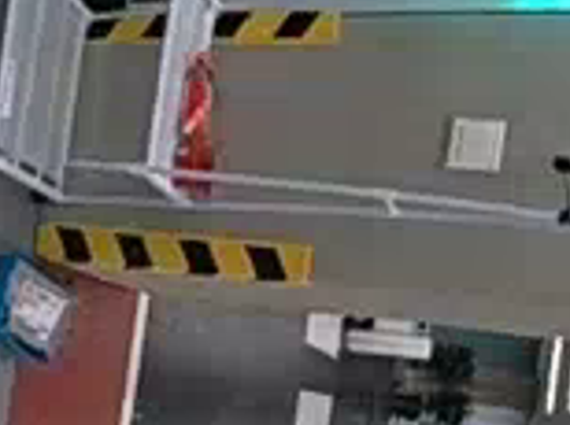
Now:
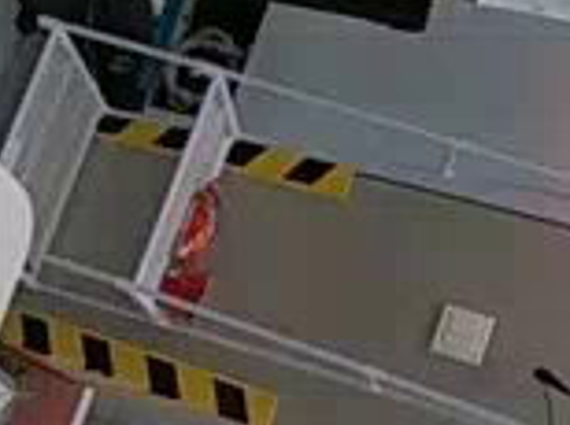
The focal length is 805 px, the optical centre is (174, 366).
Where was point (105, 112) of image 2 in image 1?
[90, 19]
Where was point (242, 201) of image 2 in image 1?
[237, 70]
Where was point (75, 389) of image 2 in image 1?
[130, 298]
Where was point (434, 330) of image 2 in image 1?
[448, 147]
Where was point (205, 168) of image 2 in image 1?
[191, 41]
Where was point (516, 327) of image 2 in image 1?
[528, 124]
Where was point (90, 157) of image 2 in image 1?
[86, 64]
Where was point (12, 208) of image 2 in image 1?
out of view
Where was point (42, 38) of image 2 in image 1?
out of view
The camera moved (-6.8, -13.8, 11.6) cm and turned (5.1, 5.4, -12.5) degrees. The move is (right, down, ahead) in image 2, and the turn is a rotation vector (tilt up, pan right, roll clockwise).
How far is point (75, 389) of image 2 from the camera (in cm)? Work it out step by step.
Match in image 1: (130, 298)
Lens distortion: small
Without the rotation = (130, 298) rotated by (-5.1, -5.4, 12.5) degrees = (62, 353)
Shift in y = 353 − 389 = -36 px
Pixels from centre = 353 − 366 = -13 px
Depth = (focal length × move down − pixels from centre × move ahead) / shift = (805 × (-13.8) − (-13) × 11.6) / (-36) = (-11109 − (-150.8)) / (-36) = -10958.2 / (-36) = 304.4 cm
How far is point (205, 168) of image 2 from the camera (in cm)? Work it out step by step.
Match in image 1: (191, 41)
Lens distortion: small
Without the rotation = (191, 41) rotated by (-5.1, -5.4, 12.5) degrees = (176, 124)
Shift in y = 124 − 168 = -44 px
Pixels from centre = 124 − 366 = -242 px
Depth = (focal length × move down − pixels from centre × move ahead) / shift = (805 × (-13.8) − (-242) × 11.6) / (-44) = (-11109 − (-2807.2)) / (-44) = -8301.8 / (-44) = 188.7 cm
